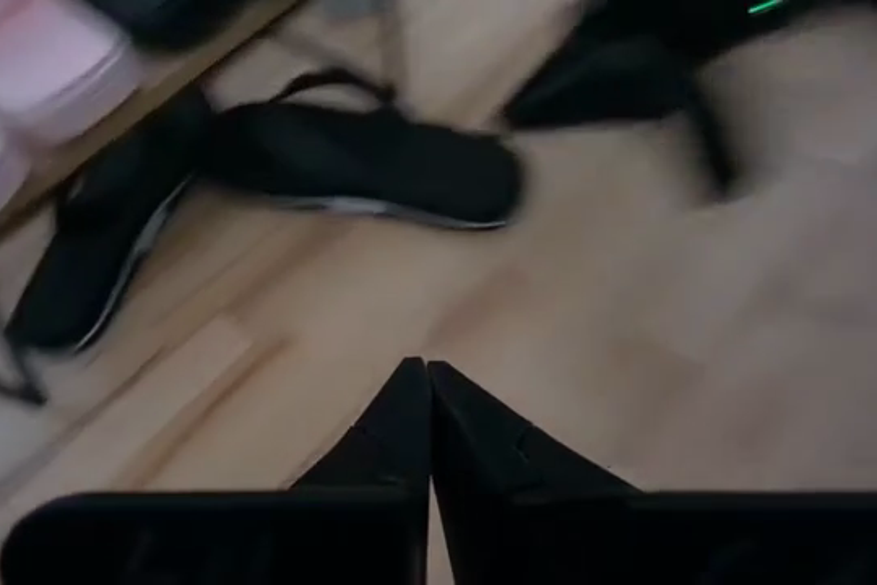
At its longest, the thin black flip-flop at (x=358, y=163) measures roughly 27.0 centimeters.
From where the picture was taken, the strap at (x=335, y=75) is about 51.2 centimeters away.
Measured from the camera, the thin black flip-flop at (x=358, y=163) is 42.7 centimeters away.
